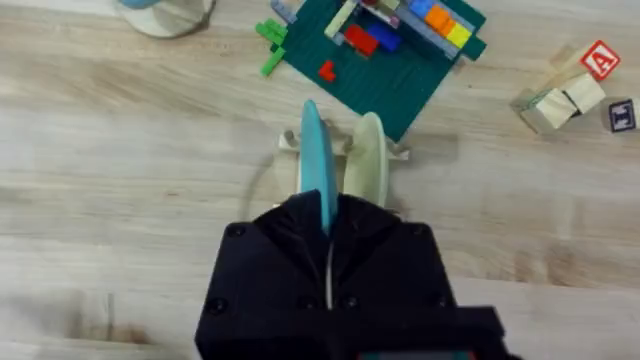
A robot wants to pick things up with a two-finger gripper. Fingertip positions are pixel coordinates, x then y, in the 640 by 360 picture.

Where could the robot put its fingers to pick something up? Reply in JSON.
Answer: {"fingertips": [[543, 74], [589, 116]]}

